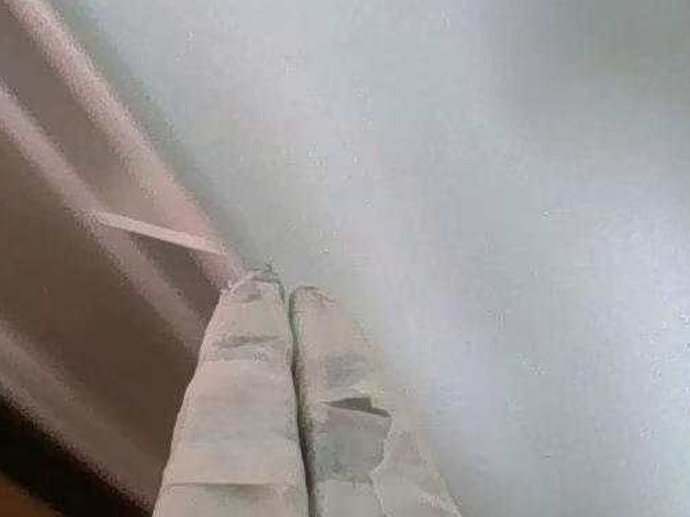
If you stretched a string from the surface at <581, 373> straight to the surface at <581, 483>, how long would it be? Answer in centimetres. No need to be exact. Approximately 10 centimetres
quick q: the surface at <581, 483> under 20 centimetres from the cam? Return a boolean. False
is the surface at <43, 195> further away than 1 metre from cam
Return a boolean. False
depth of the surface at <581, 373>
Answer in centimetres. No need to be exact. Approximately 31 centimetres
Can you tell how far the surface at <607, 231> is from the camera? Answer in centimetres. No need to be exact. Approximately 24 centimetres
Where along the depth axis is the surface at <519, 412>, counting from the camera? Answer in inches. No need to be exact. Approximately 14 inches
